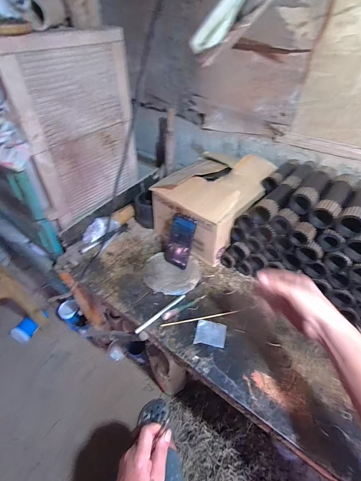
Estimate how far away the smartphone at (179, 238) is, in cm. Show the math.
Edge pixels: (187, 216), (173, 265)
Real size parallel to the image plane ≈ 15.2 cm
Apparent size = √((187 − 173)² + (265 − 216)²) = 51 px
Focal length ≈ 250 px
Depth = focal length × real size / apparent size = 250 × 15.2 / 51 = 74.5 cm
